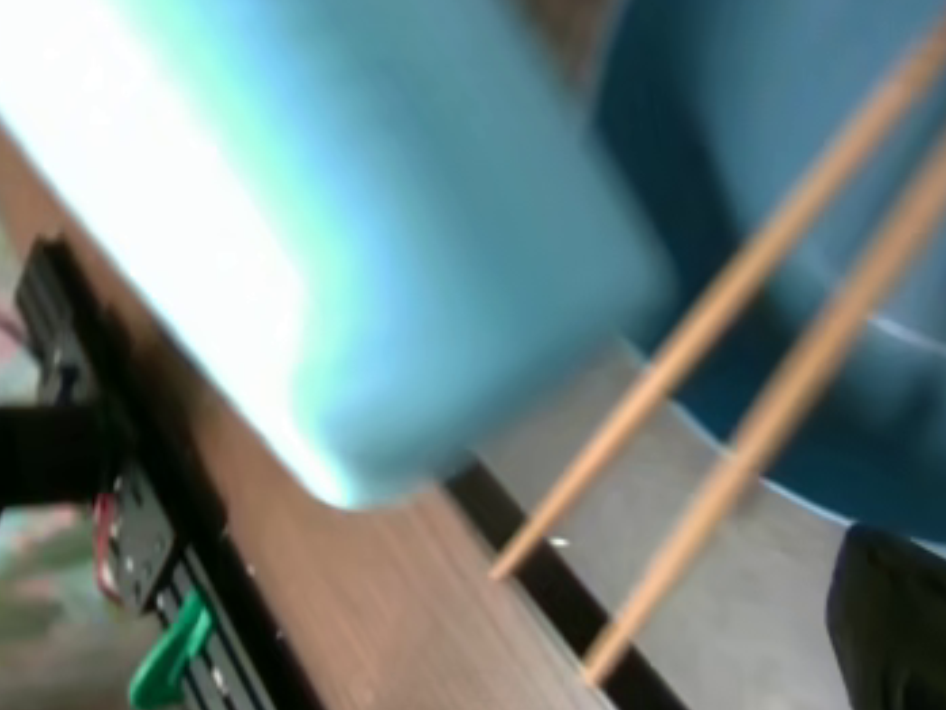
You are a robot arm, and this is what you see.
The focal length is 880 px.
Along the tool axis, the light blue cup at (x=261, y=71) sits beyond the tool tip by 1.2 inches.
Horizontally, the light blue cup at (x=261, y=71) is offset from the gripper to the left.
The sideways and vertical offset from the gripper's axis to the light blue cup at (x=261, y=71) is 0.5 inches left and 2.0 inches up.
